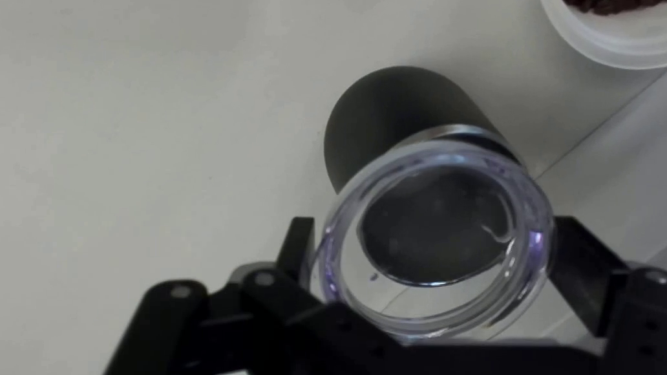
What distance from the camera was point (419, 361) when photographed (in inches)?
3.15

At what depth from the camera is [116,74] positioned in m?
0.266

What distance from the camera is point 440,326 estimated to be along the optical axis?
0.181 m

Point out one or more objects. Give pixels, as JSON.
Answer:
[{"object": "clear lid", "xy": [433, 238]}]

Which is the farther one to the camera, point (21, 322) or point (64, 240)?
point (21, 322)

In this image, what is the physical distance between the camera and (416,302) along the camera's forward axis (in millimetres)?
383

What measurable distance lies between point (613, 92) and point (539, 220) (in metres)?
0.197

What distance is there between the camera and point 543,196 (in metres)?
0.165

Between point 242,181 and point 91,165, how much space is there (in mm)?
90

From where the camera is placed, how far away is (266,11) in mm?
260

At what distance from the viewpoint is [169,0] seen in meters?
0.251

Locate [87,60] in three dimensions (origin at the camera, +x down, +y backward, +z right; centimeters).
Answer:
(-7.0, -26.0, -13.4)

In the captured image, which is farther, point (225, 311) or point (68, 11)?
point (68, 11)

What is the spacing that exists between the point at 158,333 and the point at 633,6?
29.8 centimetres

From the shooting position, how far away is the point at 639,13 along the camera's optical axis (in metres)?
0.267

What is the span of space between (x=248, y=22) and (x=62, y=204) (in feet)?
0.541

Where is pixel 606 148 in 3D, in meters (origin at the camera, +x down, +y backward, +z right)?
(-0.027, -0.329, 0.191)

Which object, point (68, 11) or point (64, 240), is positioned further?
point (64, 240)
